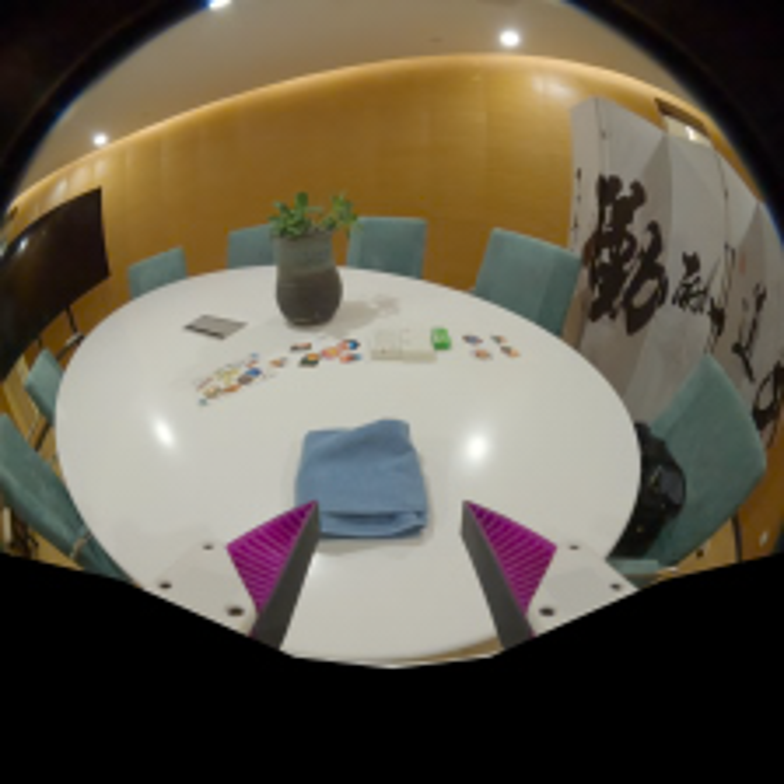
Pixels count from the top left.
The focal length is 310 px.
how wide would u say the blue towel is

Something like 17.5 centimetres.

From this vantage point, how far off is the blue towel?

Roughly 41.3 centimetres.

